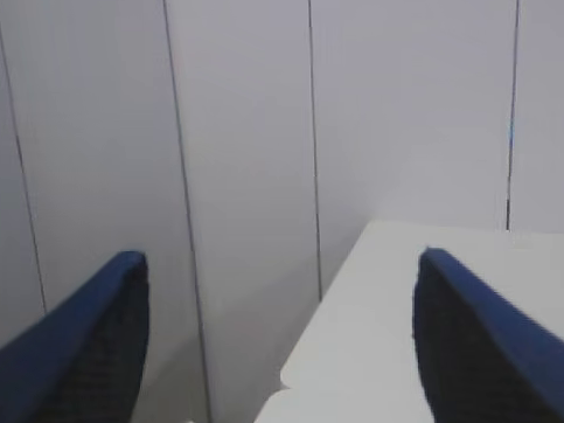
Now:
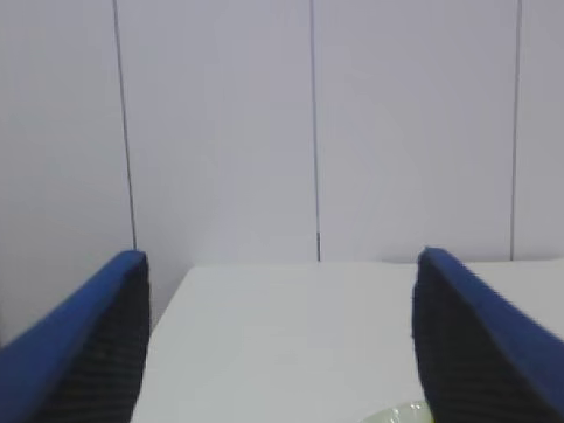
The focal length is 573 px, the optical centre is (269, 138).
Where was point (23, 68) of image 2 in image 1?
[221, 22]
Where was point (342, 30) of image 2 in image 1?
out of view
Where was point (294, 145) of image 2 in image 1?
[488, 105]
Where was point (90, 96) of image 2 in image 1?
[280, 49]
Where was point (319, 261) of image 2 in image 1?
[507, 230]
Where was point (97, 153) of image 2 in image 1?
[284, 105]
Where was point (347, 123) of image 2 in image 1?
[553, 83]
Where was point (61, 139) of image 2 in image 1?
[252, 90]
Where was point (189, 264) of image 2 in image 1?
[367, 219]
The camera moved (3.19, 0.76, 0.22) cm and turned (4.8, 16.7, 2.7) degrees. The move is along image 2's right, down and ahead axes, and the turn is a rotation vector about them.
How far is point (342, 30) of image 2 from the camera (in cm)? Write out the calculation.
Match in image 1: out of view, so can't triangulate
Estimated depth ≈ 113.8 cm
